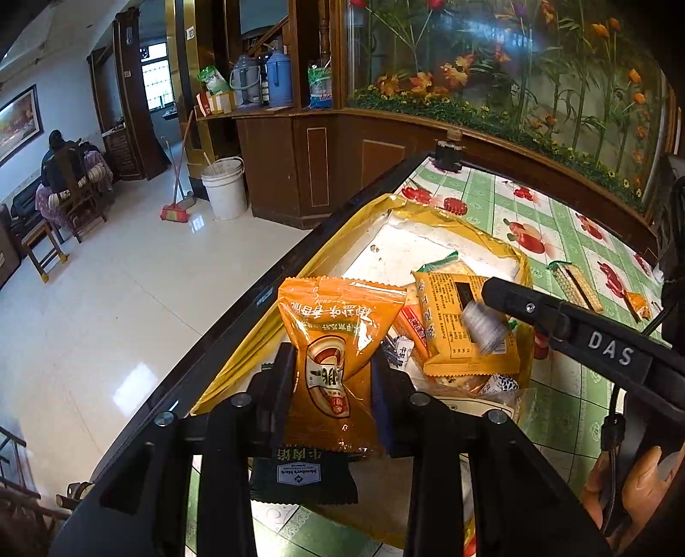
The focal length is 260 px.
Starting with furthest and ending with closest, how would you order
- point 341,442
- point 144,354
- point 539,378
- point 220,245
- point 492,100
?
point 220,245 > point 144,354 > point 492,100 > point 539,378 > point 341,442

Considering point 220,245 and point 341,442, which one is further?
point 220,245

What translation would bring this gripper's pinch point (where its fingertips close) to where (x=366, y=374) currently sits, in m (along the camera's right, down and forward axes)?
(0.015, 0.003, -0.028)

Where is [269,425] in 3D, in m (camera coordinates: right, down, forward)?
(-0.019, 0.044, 0.071)

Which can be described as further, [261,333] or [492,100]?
[492,100]

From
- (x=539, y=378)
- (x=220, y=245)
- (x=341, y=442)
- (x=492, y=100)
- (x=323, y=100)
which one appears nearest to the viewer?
(x=341, y=442)

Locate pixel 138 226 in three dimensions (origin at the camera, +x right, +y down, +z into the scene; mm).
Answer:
(-1684, -486, 1850)

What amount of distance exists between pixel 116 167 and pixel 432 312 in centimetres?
463.3

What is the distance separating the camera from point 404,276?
260mm

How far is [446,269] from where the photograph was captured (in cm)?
24.1

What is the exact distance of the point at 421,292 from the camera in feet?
0.661

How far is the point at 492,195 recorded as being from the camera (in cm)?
41.6

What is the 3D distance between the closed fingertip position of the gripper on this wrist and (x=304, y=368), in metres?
0.026

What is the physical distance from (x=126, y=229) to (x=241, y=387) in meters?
2.502

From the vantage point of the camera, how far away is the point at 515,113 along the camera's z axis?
79.1 cm

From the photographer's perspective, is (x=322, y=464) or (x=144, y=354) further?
(x=144, y=354)

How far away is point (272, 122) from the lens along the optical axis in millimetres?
1198

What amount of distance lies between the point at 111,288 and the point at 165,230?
0.638 meters

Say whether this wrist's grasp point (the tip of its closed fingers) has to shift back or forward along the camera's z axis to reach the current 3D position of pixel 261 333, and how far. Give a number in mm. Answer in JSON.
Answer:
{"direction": "forward", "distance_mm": 43}

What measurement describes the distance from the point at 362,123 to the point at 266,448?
4.506 ft

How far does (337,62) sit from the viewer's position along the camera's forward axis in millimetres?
971

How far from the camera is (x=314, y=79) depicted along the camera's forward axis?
3.554ft

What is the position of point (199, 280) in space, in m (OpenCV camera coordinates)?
(-0.729, -0.002, 1.355)

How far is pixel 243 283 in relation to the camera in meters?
1.329

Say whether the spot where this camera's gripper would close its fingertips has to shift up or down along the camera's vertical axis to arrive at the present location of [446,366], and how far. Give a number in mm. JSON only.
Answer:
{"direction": "down", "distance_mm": 22}

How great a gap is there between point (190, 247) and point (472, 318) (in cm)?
175.1

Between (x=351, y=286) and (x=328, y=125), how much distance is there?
1.356 m
